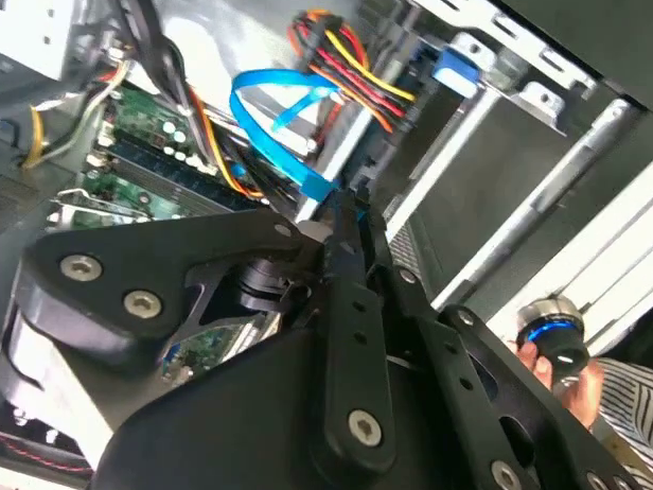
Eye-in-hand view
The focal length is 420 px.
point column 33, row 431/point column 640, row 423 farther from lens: point column 640, row 423
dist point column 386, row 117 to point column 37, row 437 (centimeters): 32.9
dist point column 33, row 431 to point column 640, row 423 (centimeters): 83.6
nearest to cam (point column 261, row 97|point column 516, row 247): point column 516, row 247
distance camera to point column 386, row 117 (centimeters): 17.4
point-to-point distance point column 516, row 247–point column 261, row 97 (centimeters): 22.1
